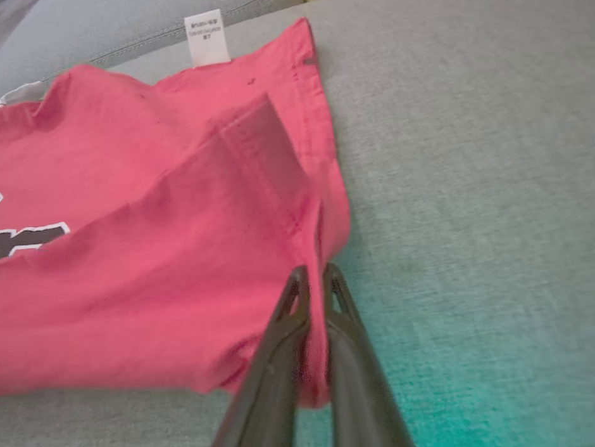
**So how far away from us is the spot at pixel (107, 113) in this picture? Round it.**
21 cm

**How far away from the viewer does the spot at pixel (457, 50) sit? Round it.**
19 cm

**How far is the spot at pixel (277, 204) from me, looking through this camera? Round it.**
11 cm

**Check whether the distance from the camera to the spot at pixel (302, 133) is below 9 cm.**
No

